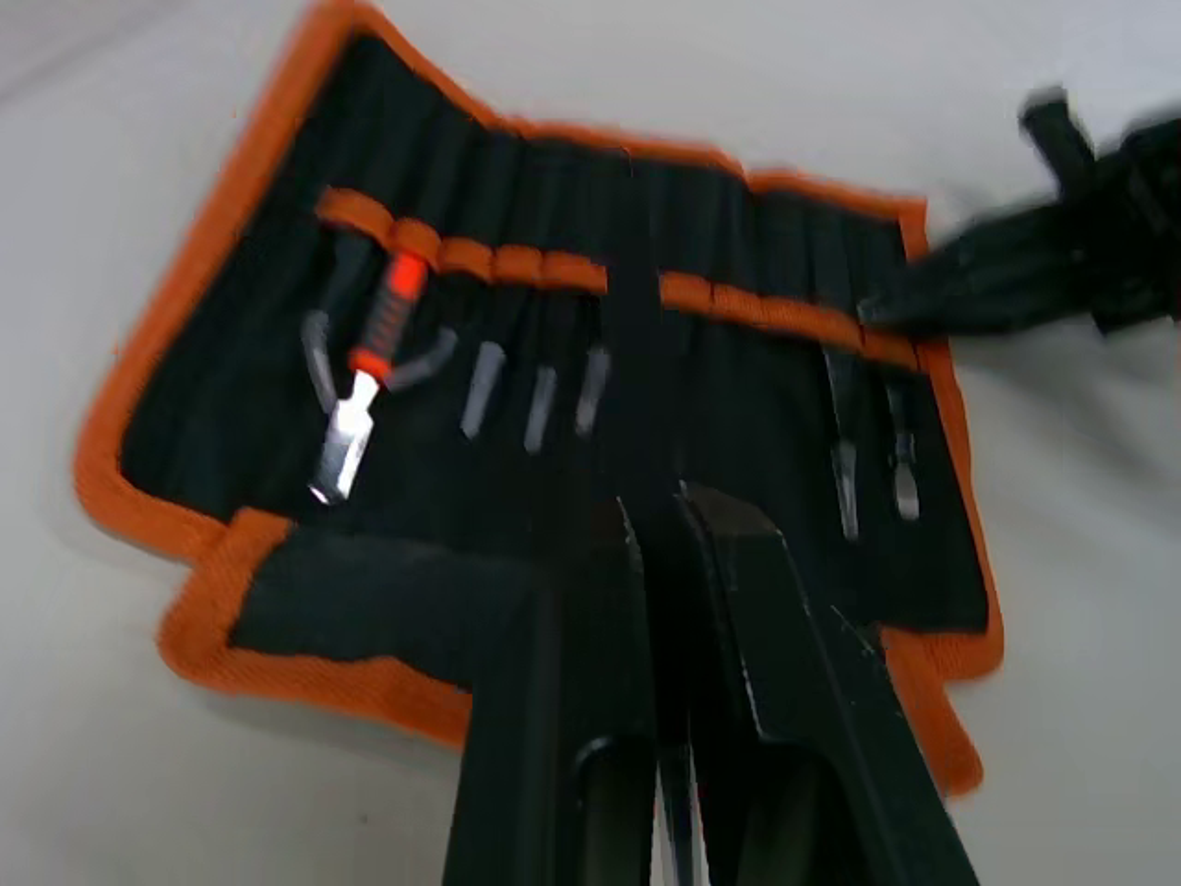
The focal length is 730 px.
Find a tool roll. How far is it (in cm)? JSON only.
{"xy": [818, 419], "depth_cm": 19.6}
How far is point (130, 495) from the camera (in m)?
0.154
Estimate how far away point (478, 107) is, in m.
0.236
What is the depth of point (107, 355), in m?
0.166
